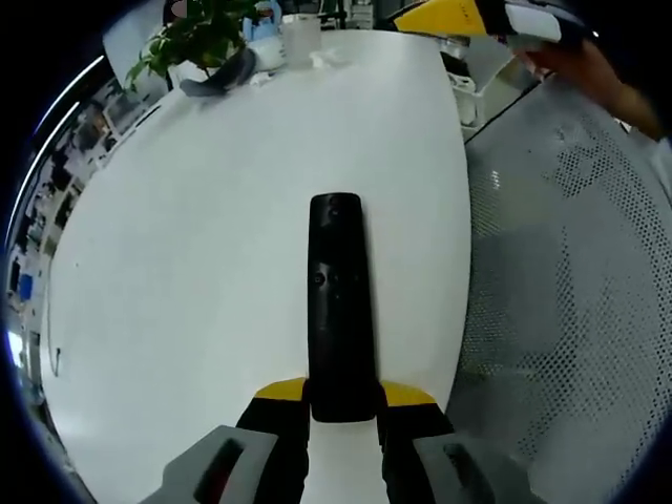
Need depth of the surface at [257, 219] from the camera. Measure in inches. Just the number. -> 6.6
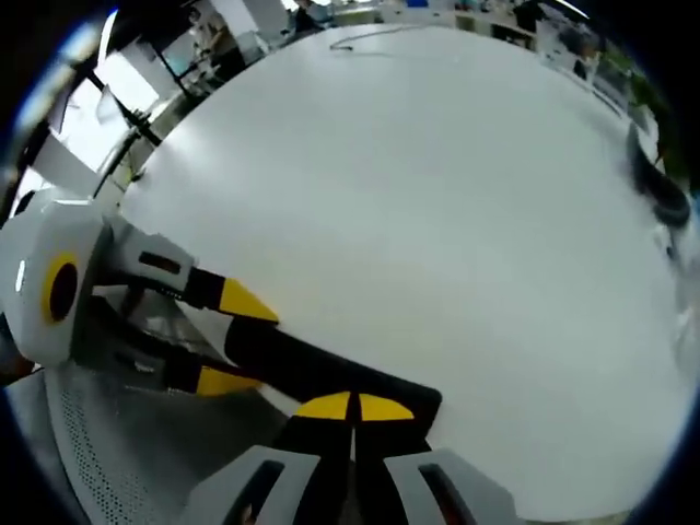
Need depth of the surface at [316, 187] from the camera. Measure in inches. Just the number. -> 7.6
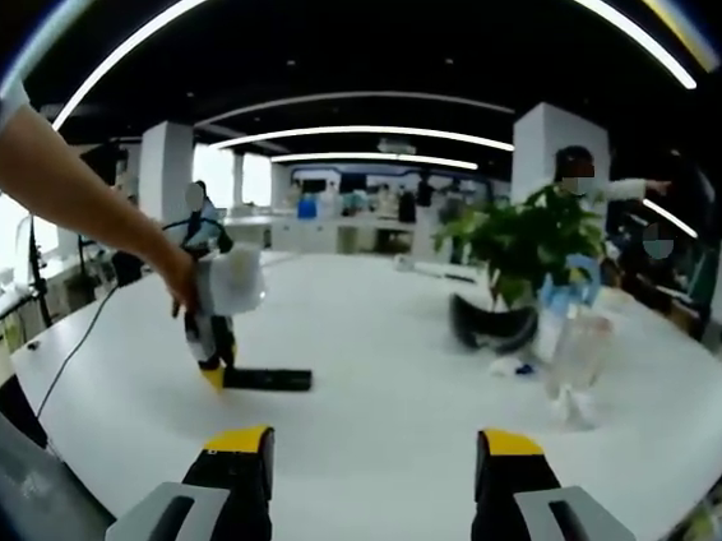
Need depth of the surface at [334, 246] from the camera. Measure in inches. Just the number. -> 110.7
